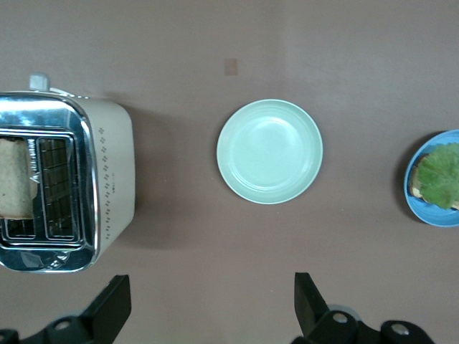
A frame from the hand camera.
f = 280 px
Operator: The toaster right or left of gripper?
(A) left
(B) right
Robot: A
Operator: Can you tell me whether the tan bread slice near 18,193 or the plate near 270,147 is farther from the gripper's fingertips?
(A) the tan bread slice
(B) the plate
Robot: B
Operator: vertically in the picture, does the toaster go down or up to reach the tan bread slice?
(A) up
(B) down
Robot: B
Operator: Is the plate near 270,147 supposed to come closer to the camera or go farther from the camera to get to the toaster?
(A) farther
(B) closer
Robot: B
